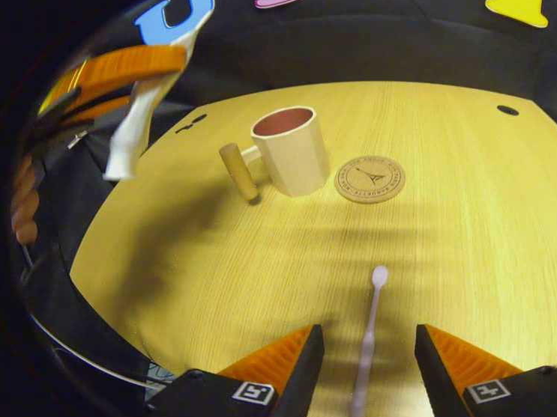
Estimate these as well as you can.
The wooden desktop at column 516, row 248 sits 0.15 m from the camera.
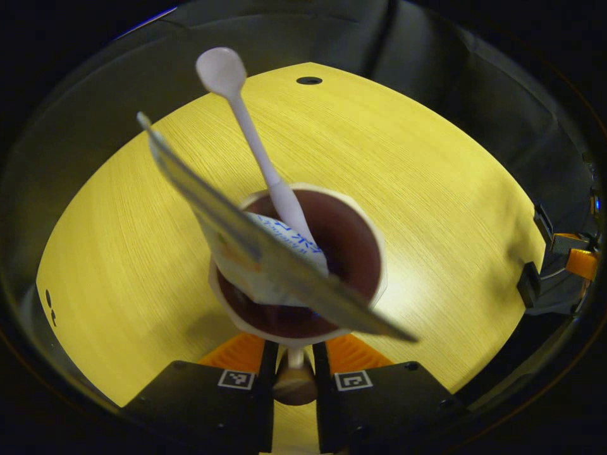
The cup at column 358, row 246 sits 0.11 m from the camera.
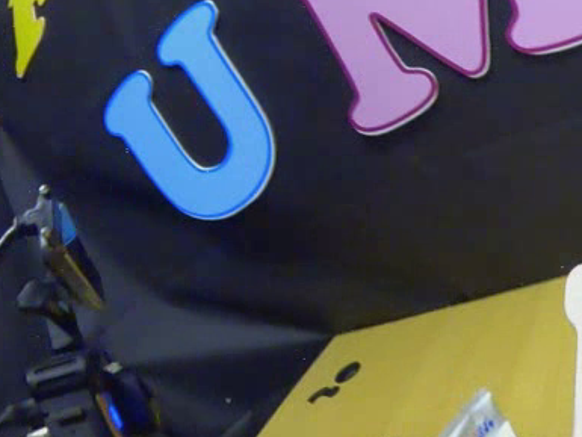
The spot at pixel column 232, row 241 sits 0.85 m from the camera.
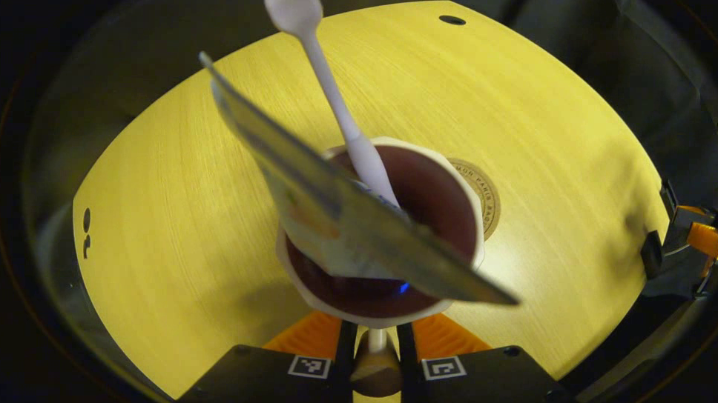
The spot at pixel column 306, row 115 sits 0.24 m from the camera.
